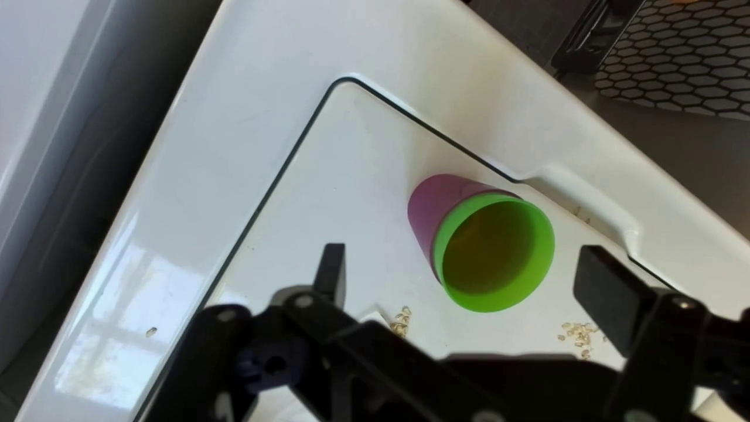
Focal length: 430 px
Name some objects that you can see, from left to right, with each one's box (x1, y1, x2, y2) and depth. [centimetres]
purple cup: [407, 174, 520, 277], 29.9 cm
green cup: [408, 175, 554, 312], 31.8 cm

